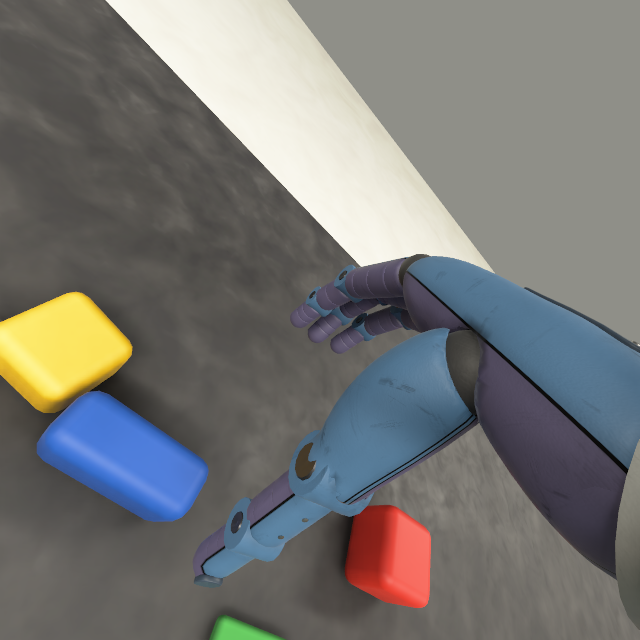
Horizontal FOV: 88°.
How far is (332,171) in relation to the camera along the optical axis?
2.389 m

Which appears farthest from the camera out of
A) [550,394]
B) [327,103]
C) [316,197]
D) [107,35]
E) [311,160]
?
[327,103]

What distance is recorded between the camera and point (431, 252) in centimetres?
313.9

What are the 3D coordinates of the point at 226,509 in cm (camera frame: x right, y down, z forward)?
(-6.9, 13.9, 24.3)

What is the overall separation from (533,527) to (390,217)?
2549 mm

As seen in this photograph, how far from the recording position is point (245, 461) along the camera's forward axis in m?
0.267

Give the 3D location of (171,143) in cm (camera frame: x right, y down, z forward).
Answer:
(-15.8, -18.7, 35.1)

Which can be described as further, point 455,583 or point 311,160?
point 311,160

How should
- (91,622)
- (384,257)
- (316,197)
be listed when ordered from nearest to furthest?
(91,622) → (316,197) → (384,257)

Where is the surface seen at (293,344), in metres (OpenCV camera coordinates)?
(-0.028, 0.026, 0.355)

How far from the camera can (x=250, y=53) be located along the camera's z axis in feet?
7.407

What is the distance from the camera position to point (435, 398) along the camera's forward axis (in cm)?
8.1

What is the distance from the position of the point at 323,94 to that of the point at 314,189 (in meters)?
1.366

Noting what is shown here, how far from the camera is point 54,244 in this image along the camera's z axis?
9.27 inches

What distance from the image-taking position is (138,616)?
0.617 feet

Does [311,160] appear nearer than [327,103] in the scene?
Yes

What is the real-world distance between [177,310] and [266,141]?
6.498 ft

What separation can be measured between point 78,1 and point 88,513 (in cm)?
48.1

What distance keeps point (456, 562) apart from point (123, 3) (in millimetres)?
2421

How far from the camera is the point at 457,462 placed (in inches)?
19.01

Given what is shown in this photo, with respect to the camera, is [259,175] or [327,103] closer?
[259,175]

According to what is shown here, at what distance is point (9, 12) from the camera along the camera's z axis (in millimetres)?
284

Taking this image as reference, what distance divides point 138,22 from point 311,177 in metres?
1.113
